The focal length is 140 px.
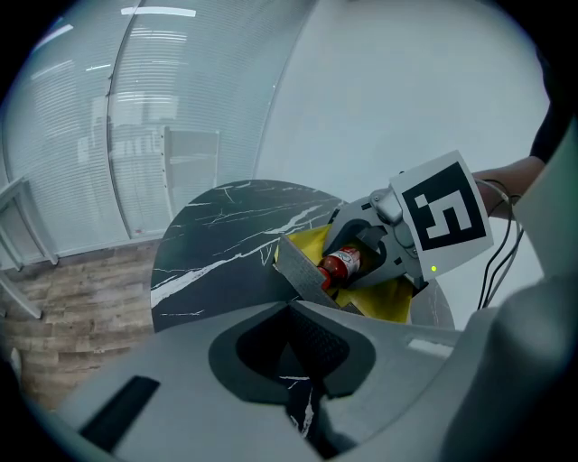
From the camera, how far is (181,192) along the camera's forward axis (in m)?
0.508

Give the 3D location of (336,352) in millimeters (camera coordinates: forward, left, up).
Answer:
(51, -23, -58)

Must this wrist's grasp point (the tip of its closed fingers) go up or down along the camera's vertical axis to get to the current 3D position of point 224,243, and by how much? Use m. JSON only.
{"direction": "up", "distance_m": 0.036}

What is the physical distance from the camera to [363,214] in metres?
0.153

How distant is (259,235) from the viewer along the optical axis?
0.792 ft

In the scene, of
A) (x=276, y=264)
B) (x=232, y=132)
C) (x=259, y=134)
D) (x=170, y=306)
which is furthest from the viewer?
(x=259, y=134)

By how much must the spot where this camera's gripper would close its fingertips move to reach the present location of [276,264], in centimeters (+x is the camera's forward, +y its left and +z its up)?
(8.4, 2.6, 0.5)

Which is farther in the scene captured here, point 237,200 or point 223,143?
point 223,143

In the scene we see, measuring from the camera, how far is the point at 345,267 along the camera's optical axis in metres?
0.169

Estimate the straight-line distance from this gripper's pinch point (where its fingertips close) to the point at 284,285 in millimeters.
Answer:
70

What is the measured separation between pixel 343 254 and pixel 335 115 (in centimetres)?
97.1

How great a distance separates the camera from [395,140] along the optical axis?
51.5 cm

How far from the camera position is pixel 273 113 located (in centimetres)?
84.0

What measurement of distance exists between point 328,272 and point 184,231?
0.226 metres

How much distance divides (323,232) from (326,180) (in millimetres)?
725

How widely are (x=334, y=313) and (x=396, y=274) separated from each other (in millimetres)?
105

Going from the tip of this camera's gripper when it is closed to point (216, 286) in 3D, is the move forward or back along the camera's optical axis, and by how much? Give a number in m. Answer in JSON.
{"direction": "forward", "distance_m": 0.034}

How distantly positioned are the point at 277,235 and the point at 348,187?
2.260 feet

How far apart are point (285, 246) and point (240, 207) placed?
18.1 cm

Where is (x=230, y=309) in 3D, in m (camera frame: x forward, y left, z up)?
(0.128, 0.063, -0.084)

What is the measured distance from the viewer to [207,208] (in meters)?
0.255

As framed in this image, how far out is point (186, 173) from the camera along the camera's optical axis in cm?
49.2

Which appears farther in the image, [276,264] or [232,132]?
[232,132]

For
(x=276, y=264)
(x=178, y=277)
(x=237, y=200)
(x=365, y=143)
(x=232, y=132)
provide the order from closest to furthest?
(x=178, y=277) < (x=276, y=264) < (x=237, y=200) < (x=365, y=143) < (x=232, y=132)

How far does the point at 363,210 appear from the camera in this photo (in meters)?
0.153

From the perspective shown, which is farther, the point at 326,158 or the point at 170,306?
the point at 326,158

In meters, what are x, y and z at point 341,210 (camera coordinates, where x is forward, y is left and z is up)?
(0.177, -0.071, 0.029)
